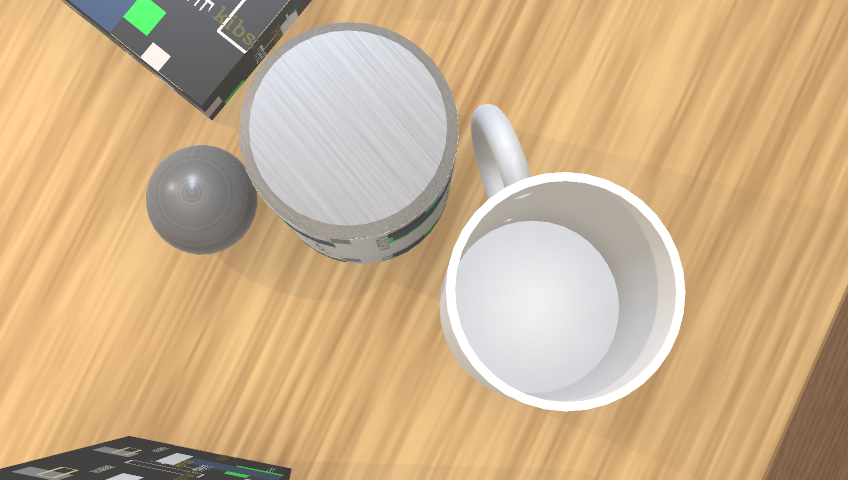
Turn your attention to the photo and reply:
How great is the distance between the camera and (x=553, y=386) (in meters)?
0.494

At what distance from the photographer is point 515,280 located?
1.635ft

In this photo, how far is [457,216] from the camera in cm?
50.5

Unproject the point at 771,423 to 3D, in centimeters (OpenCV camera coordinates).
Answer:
(14.5, 7.6, 49.7)

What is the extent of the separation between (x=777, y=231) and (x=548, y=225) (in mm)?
98

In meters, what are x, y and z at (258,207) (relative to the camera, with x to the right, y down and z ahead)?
(-0.070, -0.014, 0.505)

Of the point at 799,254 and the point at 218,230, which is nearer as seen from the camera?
the point at 218,230

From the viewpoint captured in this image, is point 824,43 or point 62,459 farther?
point 824,43

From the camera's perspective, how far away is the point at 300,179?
39.5 centimetres

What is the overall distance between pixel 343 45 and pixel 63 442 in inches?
8.47

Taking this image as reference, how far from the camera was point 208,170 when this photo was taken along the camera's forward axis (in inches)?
18.28

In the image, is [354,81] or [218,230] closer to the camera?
[354,81]

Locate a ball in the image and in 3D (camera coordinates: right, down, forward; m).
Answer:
[201,199], at (-0.086, -0.016, 0.461)

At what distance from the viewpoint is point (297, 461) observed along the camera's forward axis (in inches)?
19.46

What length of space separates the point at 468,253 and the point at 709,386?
0.377 feet

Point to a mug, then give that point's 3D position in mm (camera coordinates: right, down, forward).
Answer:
(558, 282), at (56, 18, 498)

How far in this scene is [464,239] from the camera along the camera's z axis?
0.389 m

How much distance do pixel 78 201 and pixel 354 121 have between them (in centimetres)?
16.5

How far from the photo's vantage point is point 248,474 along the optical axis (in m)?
0.444
